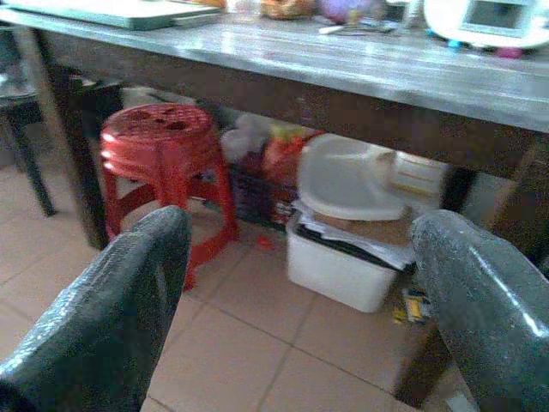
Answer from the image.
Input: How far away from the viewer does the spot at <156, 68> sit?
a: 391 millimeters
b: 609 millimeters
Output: b
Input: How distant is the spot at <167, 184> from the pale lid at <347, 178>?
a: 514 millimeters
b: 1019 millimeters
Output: a
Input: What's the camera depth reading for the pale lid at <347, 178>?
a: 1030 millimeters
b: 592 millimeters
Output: a
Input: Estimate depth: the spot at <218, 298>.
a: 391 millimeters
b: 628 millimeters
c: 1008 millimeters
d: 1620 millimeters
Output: c
